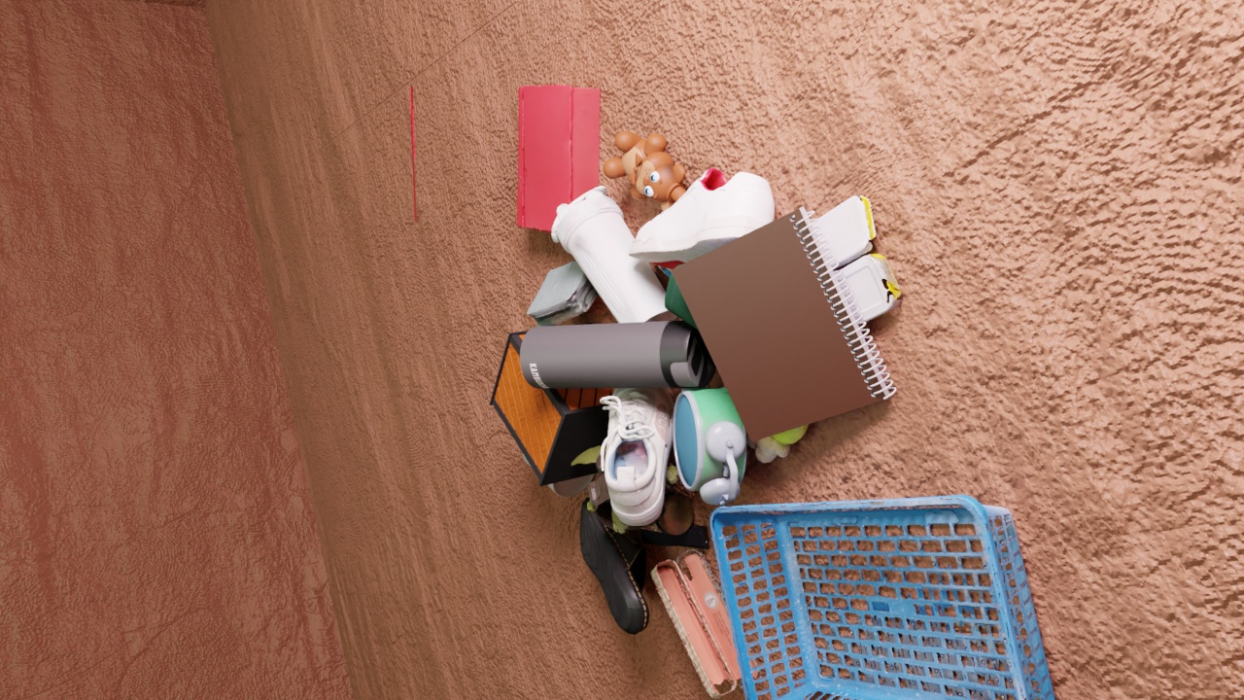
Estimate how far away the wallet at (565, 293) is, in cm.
130.7
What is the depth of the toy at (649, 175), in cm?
113.3
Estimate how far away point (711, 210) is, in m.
1.01
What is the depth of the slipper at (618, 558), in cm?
129.2
